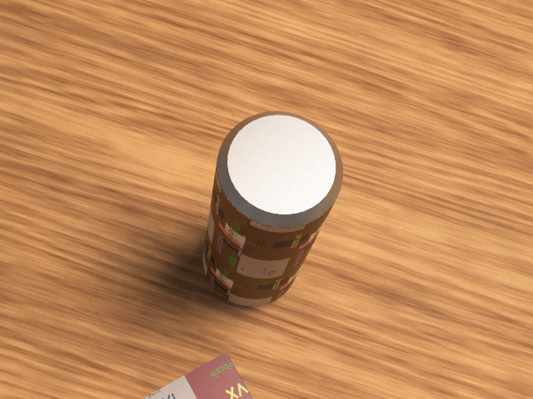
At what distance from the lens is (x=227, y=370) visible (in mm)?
439

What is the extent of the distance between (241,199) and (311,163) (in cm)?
3.3

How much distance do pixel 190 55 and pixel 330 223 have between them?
13.6cm

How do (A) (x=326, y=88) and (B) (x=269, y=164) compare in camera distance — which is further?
(A) (x=326, y=88)

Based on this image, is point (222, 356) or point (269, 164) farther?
point (222, 356)

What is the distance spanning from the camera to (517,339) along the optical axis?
1.526 ft

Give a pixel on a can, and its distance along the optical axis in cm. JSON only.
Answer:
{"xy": [268, 204], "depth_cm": 33.3}

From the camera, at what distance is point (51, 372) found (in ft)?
1.406

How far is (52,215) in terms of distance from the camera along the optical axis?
461 millimetres

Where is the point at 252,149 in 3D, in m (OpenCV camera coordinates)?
(-0.006, -0.021, 0.341)

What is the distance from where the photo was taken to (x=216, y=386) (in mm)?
435

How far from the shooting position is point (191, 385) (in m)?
0.434

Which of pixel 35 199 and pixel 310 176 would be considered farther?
pixel 35 199

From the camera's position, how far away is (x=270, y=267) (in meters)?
0.384

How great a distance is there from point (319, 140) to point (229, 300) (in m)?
0.136

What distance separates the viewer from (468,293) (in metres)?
0.472

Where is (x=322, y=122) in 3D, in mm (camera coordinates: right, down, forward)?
(34, -47, 503)

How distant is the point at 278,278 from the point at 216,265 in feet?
0.110
